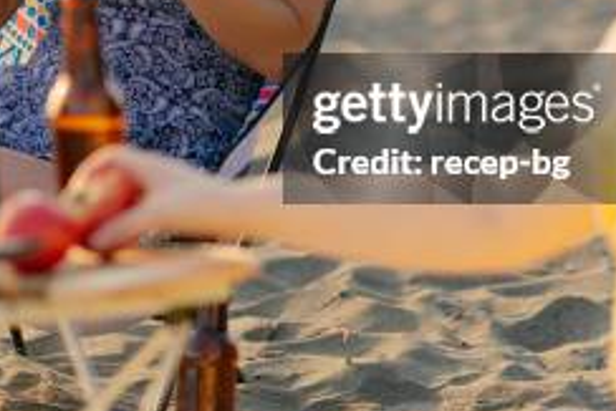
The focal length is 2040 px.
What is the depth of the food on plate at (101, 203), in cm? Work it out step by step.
Edge pixels: (75, 244), (142, 187)
Physical size ≈ 10.0 cm
Size in the image = √((142 - 75)² + (244 - 187)²) = 88 px
Depth = focal length · physical size / size in the image = 2040 · 10.0 / 88 = 231.8 cm
